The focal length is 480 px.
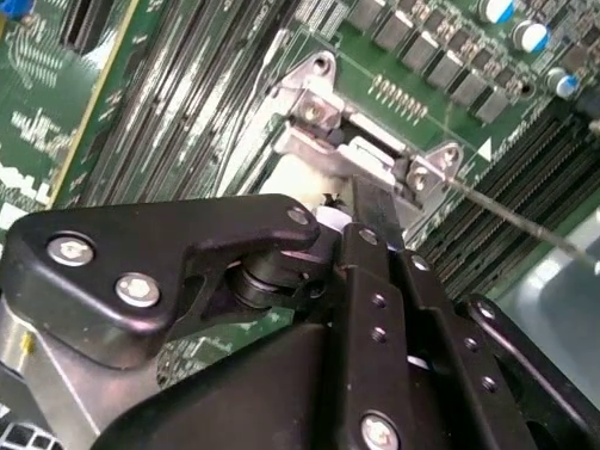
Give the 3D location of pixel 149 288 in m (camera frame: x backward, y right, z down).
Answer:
(-0.072, -0.022, 0.010)

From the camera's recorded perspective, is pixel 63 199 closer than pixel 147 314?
No

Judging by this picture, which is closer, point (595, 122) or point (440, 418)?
point (440, 418)

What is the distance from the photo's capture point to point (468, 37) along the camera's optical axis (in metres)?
0.147

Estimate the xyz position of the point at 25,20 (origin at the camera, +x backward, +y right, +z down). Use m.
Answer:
(-0.152, -0.085, -0.063)

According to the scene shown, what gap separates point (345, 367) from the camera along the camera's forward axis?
7.1 centimetres

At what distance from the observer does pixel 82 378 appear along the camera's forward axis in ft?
0.219

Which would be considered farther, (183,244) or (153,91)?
(153,91)

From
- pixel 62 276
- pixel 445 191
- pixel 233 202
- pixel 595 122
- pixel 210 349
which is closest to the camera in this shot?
pixel 62 276

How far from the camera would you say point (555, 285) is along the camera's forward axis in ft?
0.601

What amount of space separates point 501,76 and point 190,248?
122mm

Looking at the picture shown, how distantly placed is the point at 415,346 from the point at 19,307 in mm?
74

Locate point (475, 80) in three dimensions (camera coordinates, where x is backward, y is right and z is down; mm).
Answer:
(-149, 56, -46)

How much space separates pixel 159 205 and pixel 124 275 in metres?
0.023

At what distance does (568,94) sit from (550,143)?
21 millimetres

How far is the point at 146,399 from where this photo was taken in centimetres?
6.3

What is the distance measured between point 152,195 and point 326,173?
0.065m

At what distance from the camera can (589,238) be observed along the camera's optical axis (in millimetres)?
179

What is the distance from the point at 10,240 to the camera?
6.9cm

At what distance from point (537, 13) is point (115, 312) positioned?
14.8 cm

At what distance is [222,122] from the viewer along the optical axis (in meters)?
0.165

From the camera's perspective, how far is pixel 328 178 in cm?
16.7

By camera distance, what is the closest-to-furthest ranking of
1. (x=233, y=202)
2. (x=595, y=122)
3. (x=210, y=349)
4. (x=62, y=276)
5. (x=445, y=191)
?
(x=62, y=276), (x=233, y=202), (x=595, y=122), (x=445, y=191), (x=210, y=349)
